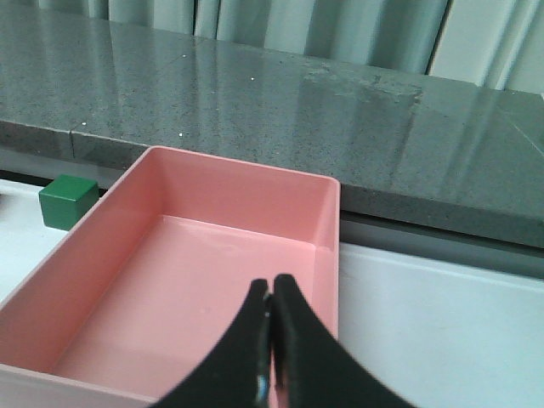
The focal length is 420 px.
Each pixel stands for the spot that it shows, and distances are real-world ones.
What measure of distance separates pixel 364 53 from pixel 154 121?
0.661m

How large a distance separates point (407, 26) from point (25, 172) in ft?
2.962

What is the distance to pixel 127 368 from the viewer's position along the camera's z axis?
0.371m

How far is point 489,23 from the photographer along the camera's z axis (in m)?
0.980

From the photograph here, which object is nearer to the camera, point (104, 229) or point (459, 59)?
point (104, 229)

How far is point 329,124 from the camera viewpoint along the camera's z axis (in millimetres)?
685

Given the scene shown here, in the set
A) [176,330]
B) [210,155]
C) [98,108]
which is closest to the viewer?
[176,330]

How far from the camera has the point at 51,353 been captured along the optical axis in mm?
357

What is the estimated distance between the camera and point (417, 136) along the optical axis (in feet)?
2.279

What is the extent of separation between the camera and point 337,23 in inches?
41.85

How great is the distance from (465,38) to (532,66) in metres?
0.177

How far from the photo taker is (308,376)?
69 mm

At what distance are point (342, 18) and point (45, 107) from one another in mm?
751

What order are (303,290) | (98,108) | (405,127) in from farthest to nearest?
(405,127)
(98,108)
(303,290)

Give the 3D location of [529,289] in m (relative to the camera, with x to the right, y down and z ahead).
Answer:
(0.337, 0.123, 0.546)

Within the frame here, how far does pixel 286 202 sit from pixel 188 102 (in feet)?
0.886

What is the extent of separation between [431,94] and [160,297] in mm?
741

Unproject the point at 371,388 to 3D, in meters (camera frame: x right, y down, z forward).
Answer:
(0.016, 0.030, 0.065)

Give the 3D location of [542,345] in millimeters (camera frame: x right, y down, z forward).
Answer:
(303, 168, 467)

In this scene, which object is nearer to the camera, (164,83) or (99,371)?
(99,371)

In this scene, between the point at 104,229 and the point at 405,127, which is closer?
the point at 104,229

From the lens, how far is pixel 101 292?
43.2 cm

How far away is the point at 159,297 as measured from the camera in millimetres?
442
